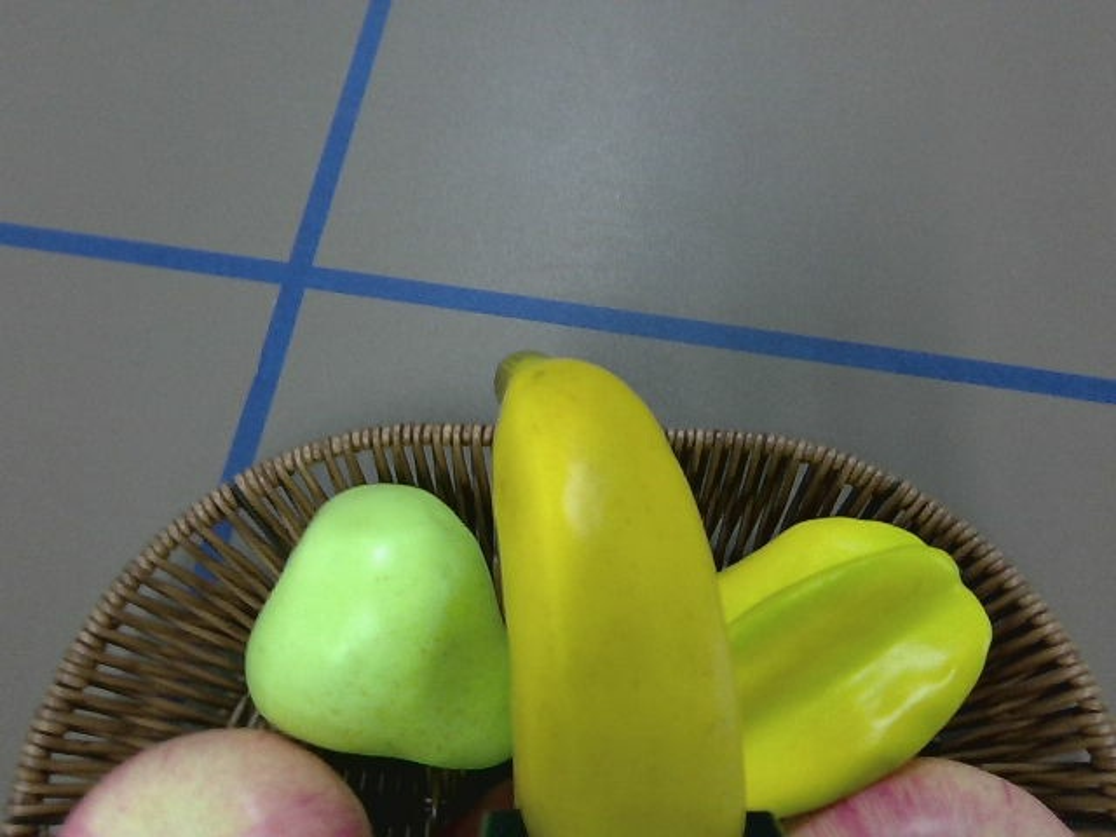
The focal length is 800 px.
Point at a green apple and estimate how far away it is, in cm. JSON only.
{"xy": [377, 644], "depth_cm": 21.2}
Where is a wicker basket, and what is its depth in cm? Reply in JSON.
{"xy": [149, 672], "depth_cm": 25.2}
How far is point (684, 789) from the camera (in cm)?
12.5
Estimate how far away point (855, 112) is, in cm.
34.7
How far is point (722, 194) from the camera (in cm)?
33.6
